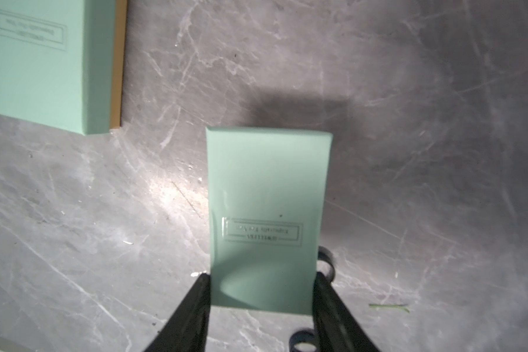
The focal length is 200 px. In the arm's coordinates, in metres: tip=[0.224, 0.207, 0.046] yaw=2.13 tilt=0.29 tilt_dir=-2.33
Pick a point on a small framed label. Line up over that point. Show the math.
Small framed label: at (241, 230)
Going straight down, the gripper lands at: (256, 285)
Error right in the image ≈ -0.006 m
Error up in the image ≈ 0.028 m
Image right, in the arm's axes = (cos(yaw), sin(yaw)) = (cos(2.13), sin(2.13)) = (-0.531, 0.848)
Image up, in the arm's axes = (-sin(yaw), cos(yaw)) = (-0.848, -0.531)
Move = error right × image right + error up × image up = -0.006 × (-0.531, 0.848) + 0.028 × (-0.848, -0.531) = (-0.021, -0.020) m
New position = tip + move = (0.224, 0.207) + (-0.021, -0.020) = (0.203, 0.187) m
Length of the move = √((-0.021)² + (-0.020)²) = 0.029 m
Already lined up (within 0.02 m)? 0.029 ≥ 0.02, so no
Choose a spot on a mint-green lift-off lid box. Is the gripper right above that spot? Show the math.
Mint-green lift-off lid box: at (267, 165)
Going straight down, the gripper lands at: (256, 285)
Error right in the image ≈ 0.005 m
Error up in the image ≈ 0.055 m
Image right, in the arm's axes = (cos(yaw), sin(yaw)) = (cos(2.13), sin(2.13)) = (-0.531, 0.848)
Image up, in the arm's axes = (-sin(yaw), cos(yaw)) = (-0.848, -0.531)
Move = error right × image right + error up × image up = 0.005 × (-0.531, 0.848) + 0.055 × (-0.848, -0.531) = (-0.049, -0.025) m
New position = tip + move = (0.224, 0.207) + (-0.049, -0.025) = (0.175, 0.182) m
Length of the move = √((-0.049)² + (-0.025)²) = 0.055 m
Lined up (within 0.02 m)? 0.055 ≥ 0.02, so no
